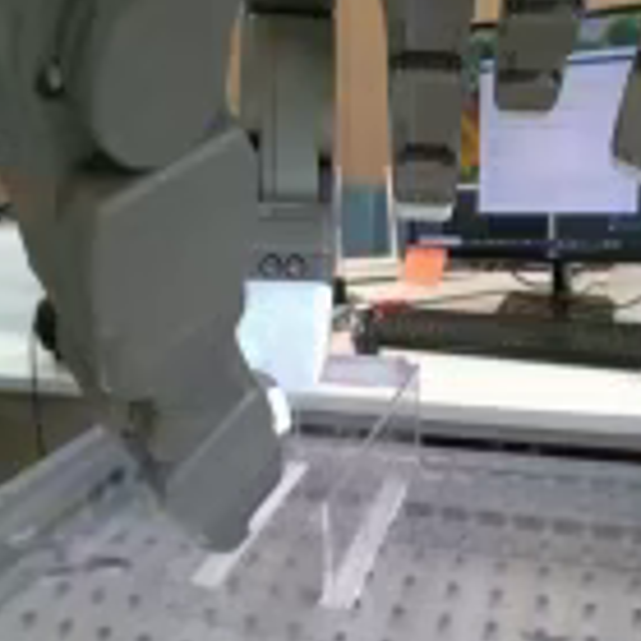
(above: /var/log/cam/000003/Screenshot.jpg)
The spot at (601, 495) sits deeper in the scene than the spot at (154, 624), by 73 mm.
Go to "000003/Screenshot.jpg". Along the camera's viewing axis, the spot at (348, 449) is 506 mm out.
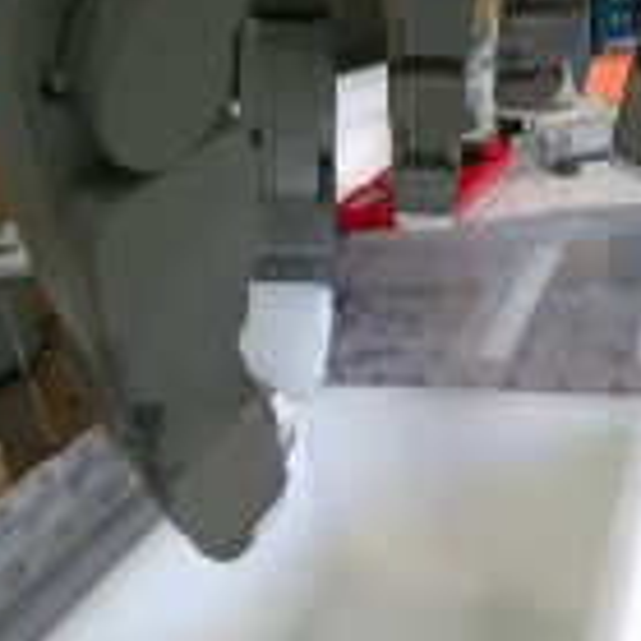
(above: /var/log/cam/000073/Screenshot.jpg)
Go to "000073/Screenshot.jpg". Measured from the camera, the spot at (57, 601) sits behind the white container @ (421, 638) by 94 mm.
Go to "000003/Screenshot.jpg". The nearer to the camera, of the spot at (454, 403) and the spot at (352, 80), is the spot at (454, 403).
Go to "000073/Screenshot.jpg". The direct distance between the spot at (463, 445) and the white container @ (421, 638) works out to 39 mm.
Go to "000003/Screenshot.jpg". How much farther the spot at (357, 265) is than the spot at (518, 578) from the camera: 1223 mm.
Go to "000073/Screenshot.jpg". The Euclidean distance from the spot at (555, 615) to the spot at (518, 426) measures 37 mm.
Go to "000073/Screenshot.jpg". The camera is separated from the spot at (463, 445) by 159 mm.
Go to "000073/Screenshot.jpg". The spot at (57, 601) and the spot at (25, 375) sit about 2959 mm from each other.
